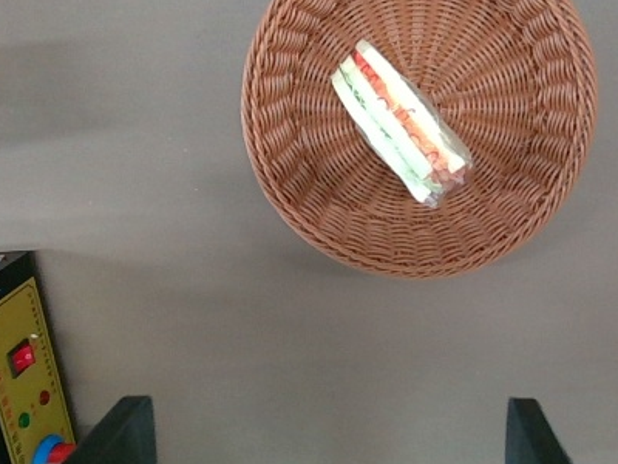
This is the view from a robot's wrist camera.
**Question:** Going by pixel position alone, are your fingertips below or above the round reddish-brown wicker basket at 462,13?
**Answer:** The fingertips appear below the round reddish-brown wicker basket at 462,13 in the frame.

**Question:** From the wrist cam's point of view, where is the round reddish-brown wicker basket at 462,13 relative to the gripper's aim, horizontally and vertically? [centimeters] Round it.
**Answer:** Approximately 9 centimetres to the right and 16 centimetres up.

